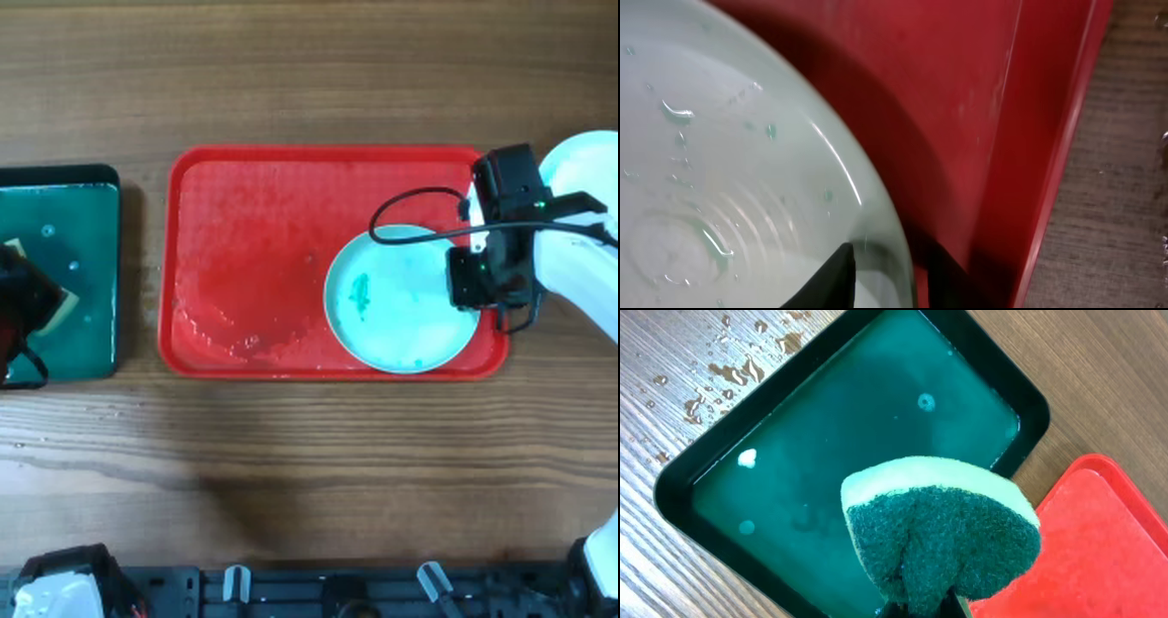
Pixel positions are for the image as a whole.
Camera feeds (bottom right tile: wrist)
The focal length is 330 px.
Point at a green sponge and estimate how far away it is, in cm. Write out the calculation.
Pixel: (939, 524)
Opposite edges: (872, 581), (1031, 507)
Size in the image = √((1031 - 872)² + (581 - 507)²) = 175 px
Real size ≈ 4.4 cm
Distance = focal length · real size / size in the image = 330 · 4.4 / 175 = 8.3 cm
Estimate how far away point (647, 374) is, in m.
0.24
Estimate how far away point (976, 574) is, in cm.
8.5
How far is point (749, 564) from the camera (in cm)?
23.9
